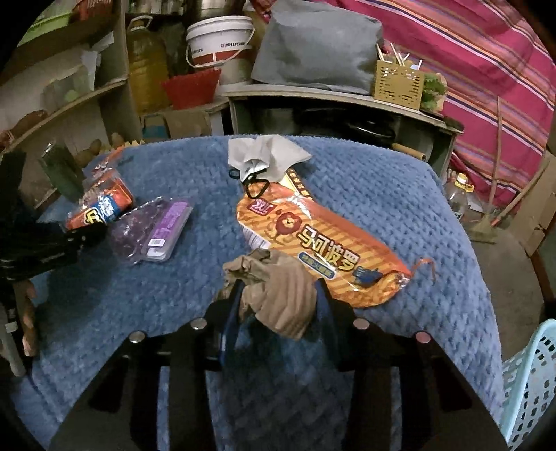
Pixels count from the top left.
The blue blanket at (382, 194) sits 22 cm from the camera.
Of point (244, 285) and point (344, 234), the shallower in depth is point (244, 285).
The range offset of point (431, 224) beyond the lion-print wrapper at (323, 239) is 3 cm.
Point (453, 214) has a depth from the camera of 20 cm.
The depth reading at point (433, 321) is 11 cm.
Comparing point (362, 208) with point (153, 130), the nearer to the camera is point (362, 208).
